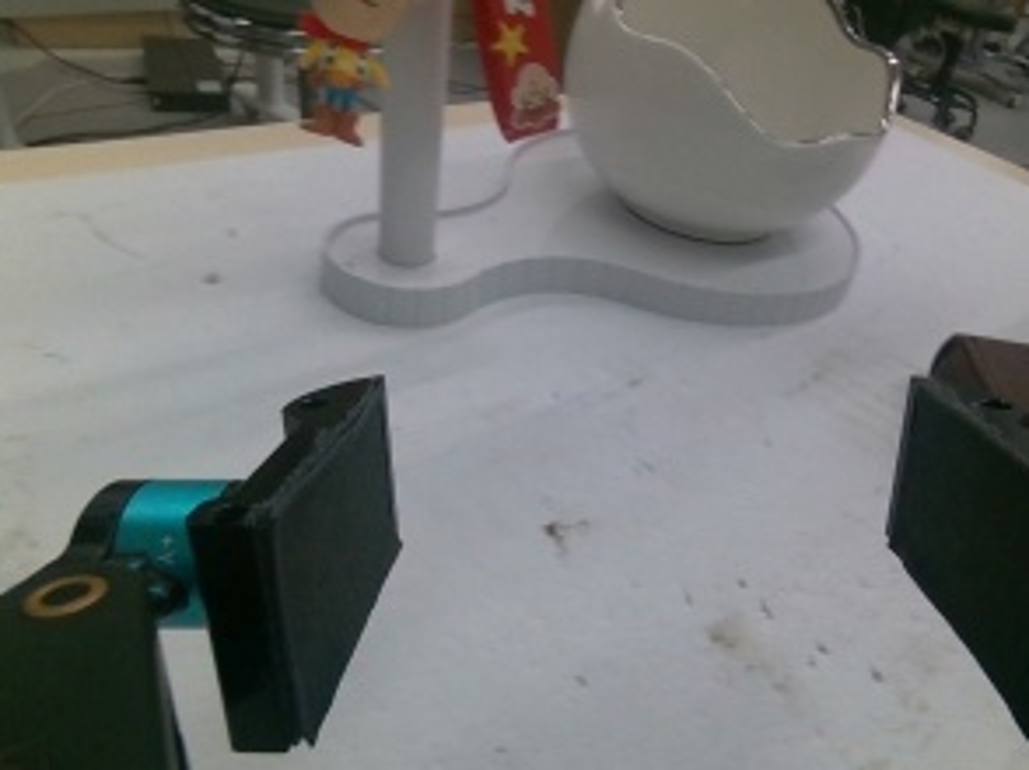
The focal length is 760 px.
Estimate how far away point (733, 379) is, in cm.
27.7
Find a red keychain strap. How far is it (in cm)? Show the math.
Pixel: (523, 61)
Edge pixels: (483, 72), (559, 59)
Apparent span = sqrt((559 - 483)**2 + (72 - 59)**2) = 77 px
Real span ~ 2.2 cm
Distance = focal length * real span / apparent span = 760 * 2.2 / 77 = 21.7 cm
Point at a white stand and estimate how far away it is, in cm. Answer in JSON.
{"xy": [544, 236], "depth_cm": 30.5}
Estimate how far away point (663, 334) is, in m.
0.291
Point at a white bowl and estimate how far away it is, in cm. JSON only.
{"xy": [729, 99], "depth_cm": 26.2}
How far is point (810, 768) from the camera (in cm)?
16.6
